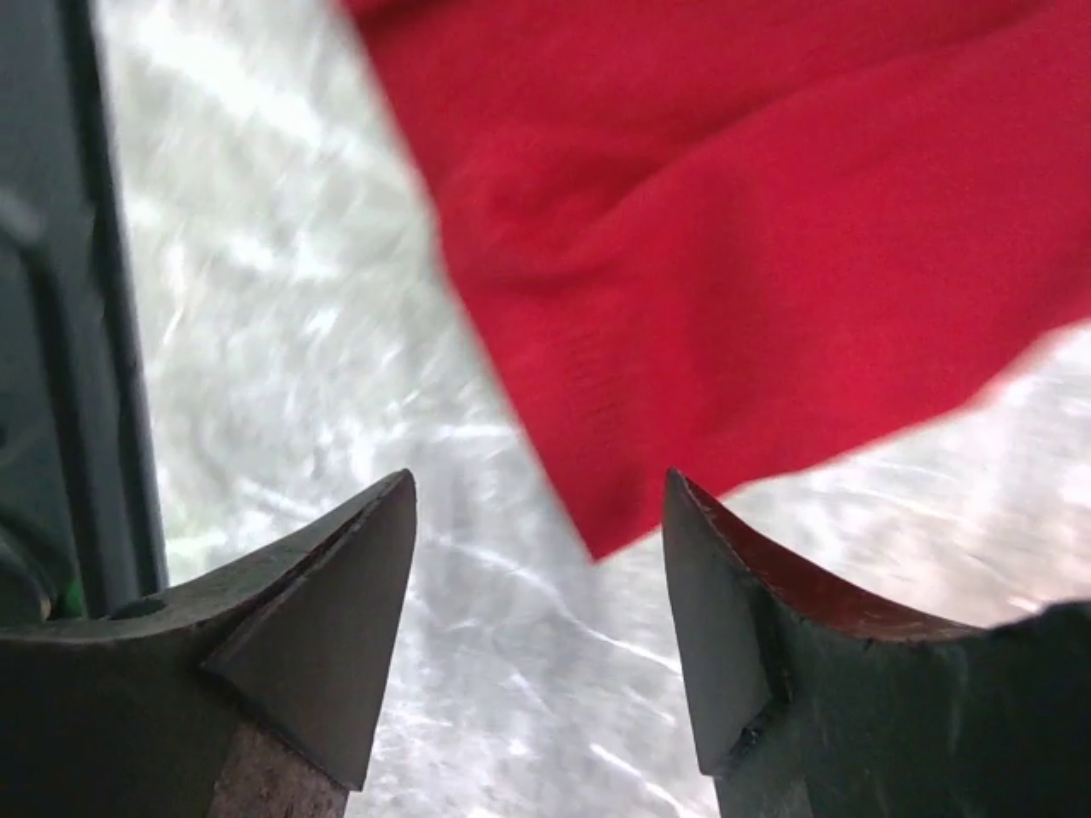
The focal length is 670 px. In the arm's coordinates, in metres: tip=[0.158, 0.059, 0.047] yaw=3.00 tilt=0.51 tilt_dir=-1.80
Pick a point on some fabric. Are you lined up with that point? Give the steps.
Fabric: at (756, 234)
Spot straight below the gripper: (534, 416)
Offset right in the image ~ 0.057 m
Offset up in the image ~ 0.051 m
Image right, in the arm's axes = (cos(yaw), sin(yaw)) = (cos(3.00), sin(3.00)) = (-0.990, 0.141)
Image up, in the arm's axes = (-sin(yaw), cos(yaw)) = (-0.141, -0.990)
Move = offset right * image right + offset up * image up = 0.057 * (-0.990, 0.141) + 0.051 * (-0.141, -0.990) = (-0.064, -0.042) m
Target = tip + move = (0.158, 0.059) + (-0.064, -0.042) = (0.094, 0.017) m
Distance to move = sqrt((-0.064)**2 + (-0.042)**2) = 0.077 m
Lined up (within 0.02 m)? 0.077 >= 0.02, so no
